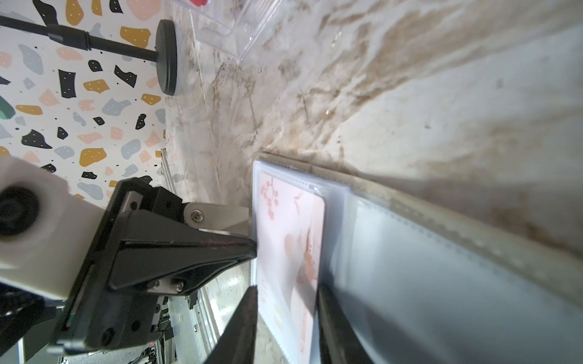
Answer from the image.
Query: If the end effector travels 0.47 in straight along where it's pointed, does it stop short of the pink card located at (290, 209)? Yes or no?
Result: yes
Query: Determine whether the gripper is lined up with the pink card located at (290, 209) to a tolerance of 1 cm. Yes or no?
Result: no
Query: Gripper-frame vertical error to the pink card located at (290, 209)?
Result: up by 1.1 in
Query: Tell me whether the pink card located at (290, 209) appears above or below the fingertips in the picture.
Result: above
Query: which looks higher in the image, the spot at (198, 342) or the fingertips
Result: the fingertips
